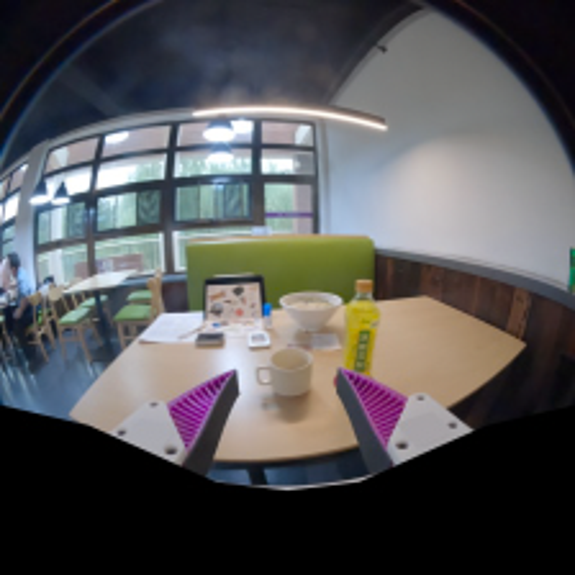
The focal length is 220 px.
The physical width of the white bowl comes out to 0.150 m.
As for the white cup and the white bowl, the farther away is the white bowl.
